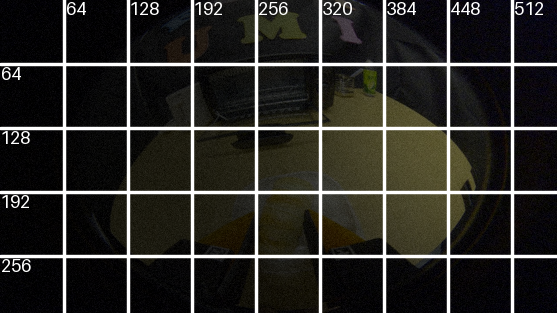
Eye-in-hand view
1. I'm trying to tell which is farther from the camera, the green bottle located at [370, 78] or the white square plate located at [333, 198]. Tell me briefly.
The green bottle, by depth.
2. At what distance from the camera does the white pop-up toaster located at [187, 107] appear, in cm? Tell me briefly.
Roughly 30.2 cm.
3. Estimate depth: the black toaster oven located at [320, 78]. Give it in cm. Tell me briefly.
27.6 cm from the camera.
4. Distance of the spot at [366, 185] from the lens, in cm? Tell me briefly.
Somewhere near 17.1 cm.
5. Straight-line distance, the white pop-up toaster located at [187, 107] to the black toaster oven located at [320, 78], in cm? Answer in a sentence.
They're about 36.4 cm apart.
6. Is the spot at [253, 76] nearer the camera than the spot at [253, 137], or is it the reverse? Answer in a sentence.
The spot at [253, 137] is the nearer one.
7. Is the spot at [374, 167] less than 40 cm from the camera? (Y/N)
Y
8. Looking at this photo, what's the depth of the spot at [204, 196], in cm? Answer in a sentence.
I'd estimate 18.5 cm.
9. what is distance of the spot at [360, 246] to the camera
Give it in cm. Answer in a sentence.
The spot at [360, 246] sits about 6.0 cm away.
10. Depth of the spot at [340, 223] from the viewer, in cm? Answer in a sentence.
Its depth is about 13.4 cm.
